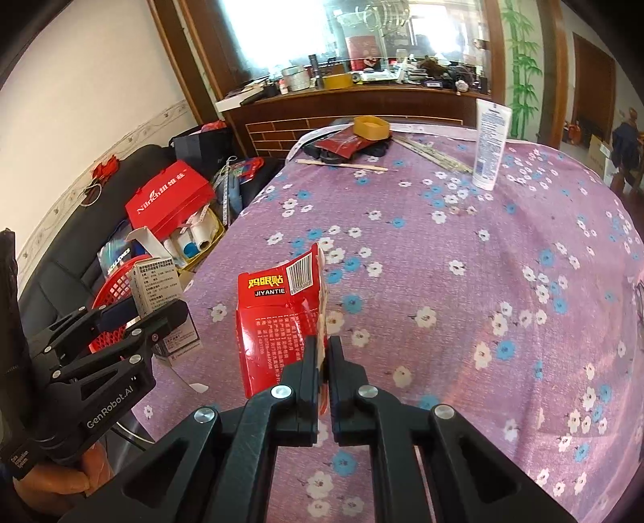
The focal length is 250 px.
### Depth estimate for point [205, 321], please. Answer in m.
Roughly 0.296 m

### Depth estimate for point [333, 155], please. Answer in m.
Roughly 0.437 m

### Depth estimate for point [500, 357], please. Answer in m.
Roughly 0.190 m

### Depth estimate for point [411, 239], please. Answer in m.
Roughly 0.308 m

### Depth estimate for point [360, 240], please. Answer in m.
Roughly 0.326 m

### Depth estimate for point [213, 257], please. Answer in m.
Roughly 0.369 m

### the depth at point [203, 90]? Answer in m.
Roughly 1.029 m

